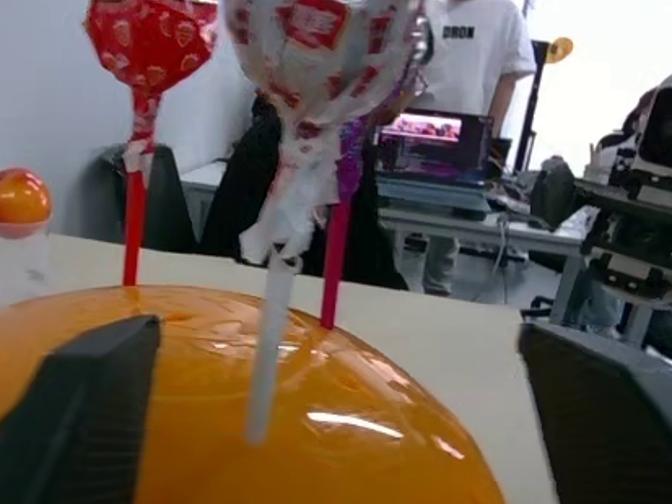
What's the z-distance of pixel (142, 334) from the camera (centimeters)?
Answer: Roughly 9.0 cm from the viewpoint.
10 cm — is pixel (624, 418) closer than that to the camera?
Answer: yes
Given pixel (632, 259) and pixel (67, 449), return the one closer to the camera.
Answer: It looks like pixel (67, 449) is nearer.
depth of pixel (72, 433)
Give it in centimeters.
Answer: That's 6.4 cm.
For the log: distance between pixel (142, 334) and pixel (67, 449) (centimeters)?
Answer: roughly 2.9 cm
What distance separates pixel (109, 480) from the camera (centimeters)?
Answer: Approximately 7.2 cm.
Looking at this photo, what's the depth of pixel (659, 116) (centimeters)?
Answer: 31.1 cm or so.
